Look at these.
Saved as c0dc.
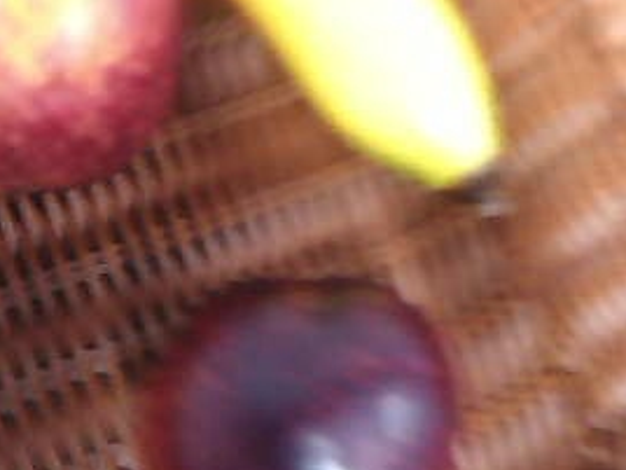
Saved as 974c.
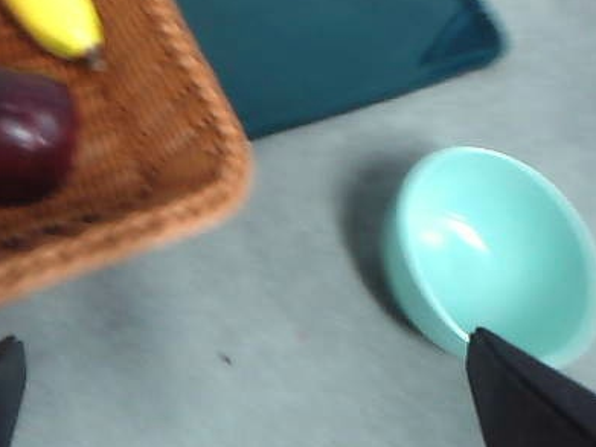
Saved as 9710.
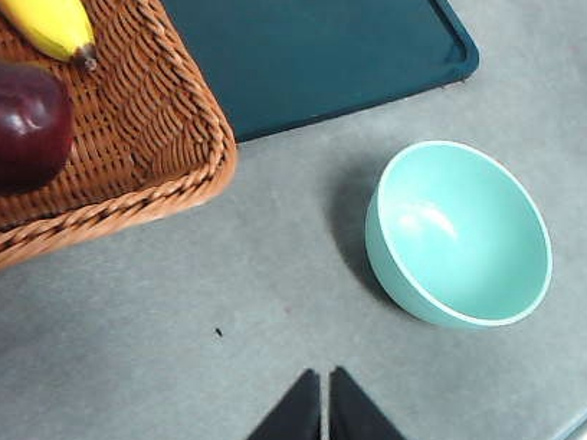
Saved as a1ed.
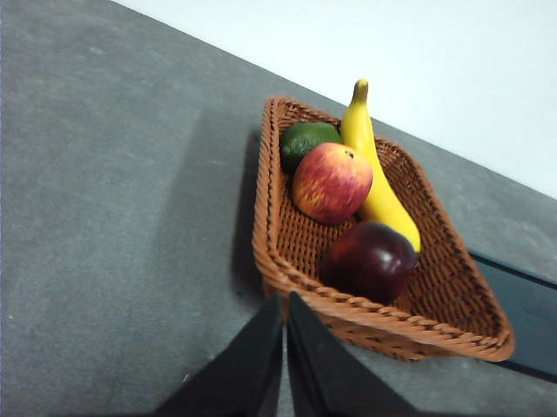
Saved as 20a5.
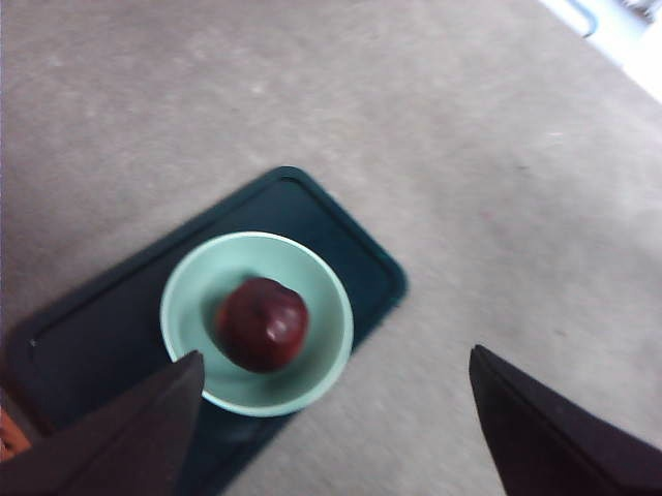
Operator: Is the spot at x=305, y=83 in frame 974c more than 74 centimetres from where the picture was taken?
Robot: No
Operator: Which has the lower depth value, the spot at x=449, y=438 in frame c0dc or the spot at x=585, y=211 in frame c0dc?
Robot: The spot at x=449, y=438 in frame c0dc
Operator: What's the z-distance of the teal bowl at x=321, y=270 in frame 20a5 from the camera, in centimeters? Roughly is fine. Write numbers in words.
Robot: Thirty-four centimetres
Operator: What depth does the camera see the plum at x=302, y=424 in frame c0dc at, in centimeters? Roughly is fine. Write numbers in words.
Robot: Seventeen centimetres
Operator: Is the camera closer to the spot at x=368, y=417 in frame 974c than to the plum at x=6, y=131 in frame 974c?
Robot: No
